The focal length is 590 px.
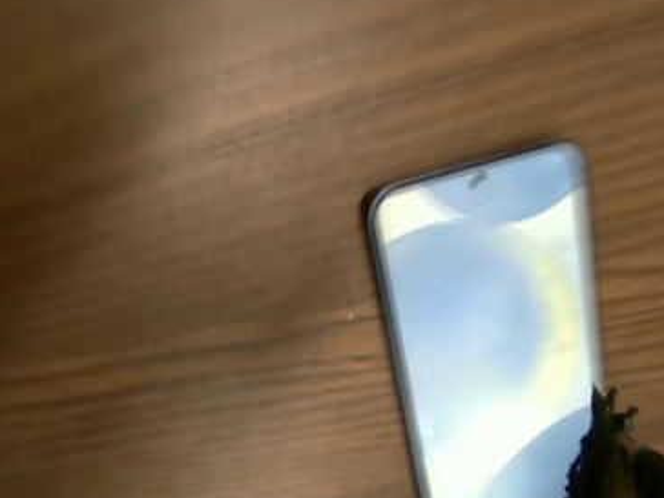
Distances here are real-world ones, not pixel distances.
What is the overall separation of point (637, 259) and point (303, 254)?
0.426 ft

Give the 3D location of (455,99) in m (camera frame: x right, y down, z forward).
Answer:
(0.039, -0.049, 0.200)

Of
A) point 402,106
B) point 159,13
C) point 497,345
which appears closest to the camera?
point 159,13

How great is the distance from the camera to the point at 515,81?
20.5 centimetres

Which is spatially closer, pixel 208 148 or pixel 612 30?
pixel 208 148

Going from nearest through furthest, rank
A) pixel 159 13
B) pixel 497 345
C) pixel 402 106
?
pixel 159 13
pixel 402 106
pixel 497 345

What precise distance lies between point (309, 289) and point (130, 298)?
5.8 cm

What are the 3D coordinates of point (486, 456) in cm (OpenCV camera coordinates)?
(5.6, 7.7, 22.6)

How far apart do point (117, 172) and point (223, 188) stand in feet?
0.106

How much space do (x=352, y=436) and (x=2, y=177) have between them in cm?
14.5

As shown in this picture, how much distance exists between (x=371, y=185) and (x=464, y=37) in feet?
0.182

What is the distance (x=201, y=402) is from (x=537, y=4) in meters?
0.171

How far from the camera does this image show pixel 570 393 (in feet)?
0.764

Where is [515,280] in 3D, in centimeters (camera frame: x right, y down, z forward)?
(6.2, 1.1, 21.2)

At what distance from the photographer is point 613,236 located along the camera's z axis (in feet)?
0.755

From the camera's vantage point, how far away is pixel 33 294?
0.560ft

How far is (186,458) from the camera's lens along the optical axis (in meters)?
0.197

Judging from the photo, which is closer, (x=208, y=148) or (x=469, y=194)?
(x=208, y=148)

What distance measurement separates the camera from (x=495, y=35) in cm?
20.0

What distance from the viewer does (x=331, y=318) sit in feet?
0.664

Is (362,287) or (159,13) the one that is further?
(362,287)

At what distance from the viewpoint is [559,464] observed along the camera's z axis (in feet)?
0.780

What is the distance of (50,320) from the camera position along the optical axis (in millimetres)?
174
